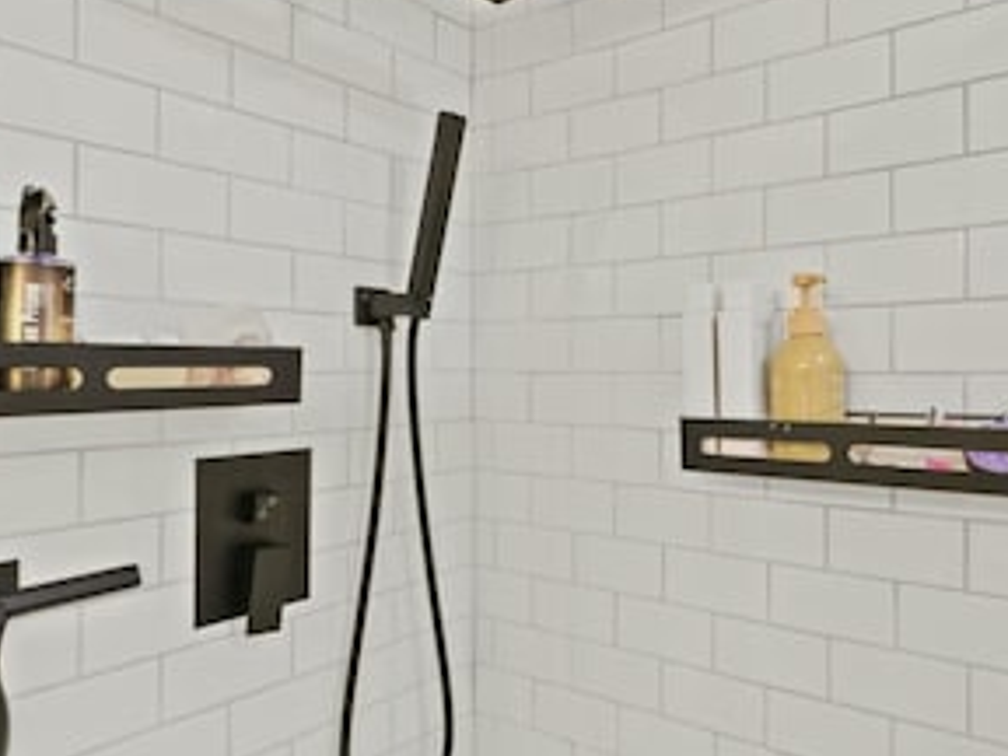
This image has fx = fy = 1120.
<question>Estimate, in the real 3D scene, the distance from the shower control lever at (250, 537) to the black wall-mounted shelf at (89, 376). Use cm.</question>
<answer>28.8</answer>
<question>Looking at the picture, what's the actual width of the shower control lever at (250, 537), in cm?</question>
<answer>10.4</answer>
<question>How long is the shower control lever at (250, 537) from one end to the other, in cm?</question>
<answer>17.2</answer>
<question>How long does the orange soap dispenser bottle at (806, 372) measure from end to end, in cm?</question>
<answer>17.2</answer>
<question>I want to know how far the black wall-mounted shelf at (89, 376) is from the camera. Use cm.</question>
<answer>84.0</answer>
<question>Find the distance between the shower control lever at (250, 537) and the camera. Use cm.</question>
<answer>107.6</answer>
